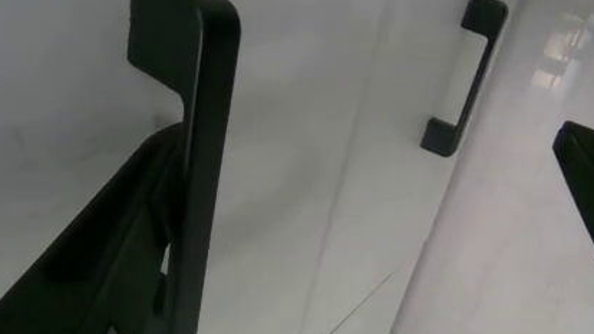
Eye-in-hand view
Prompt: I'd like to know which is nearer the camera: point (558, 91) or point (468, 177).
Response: point (558, 91)

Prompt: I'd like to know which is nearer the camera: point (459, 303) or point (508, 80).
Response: point (508, 80)

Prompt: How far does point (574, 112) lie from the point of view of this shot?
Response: 16.2 inches

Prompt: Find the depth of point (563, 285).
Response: 18.2 inches

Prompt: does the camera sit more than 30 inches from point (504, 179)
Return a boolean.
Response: false

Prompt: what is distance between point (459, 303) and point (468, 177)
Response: 6.2 inches

